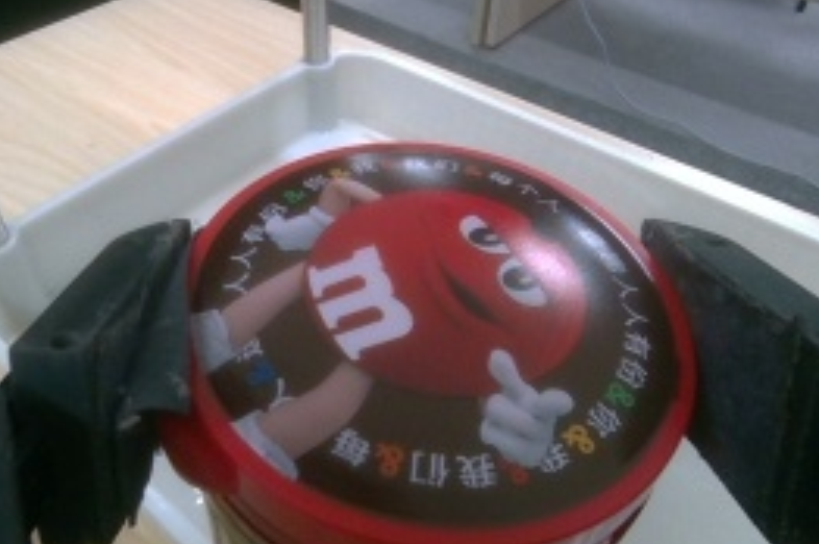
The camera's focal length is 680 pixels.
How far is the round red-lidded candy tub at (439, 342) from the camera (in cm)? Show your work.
Actual span ~ 5.8 cm
Opposite edges: (195, 365), (692, 365)
Apparent span = 692 - 195 = 497 px
Depth = focal length * actual span / apparent span = 680 * 5.8 / 497 = 7.9 cm
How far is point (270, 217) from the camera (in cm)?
9.2
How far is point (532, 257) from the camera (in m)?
0.088
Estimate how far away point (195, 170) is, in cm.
28.7
